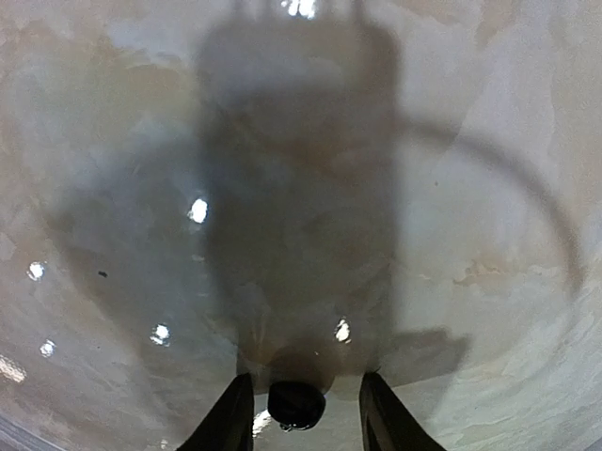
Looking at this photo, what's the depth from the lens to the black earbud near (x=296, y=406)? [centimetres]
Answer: 8.7 centimetres.
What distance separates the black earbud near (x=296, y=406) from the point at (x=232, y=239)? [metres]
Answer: 0.057 metres.
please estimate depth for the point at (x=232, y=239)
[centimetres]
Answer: 6.7 centimetres.
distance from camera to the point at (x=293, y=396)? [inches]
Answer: 3.5 inches.
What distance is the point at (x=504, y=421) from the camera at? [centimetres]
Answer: 12.2 centimetres.
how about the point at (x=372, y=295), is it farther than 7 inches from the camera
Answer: Nope.
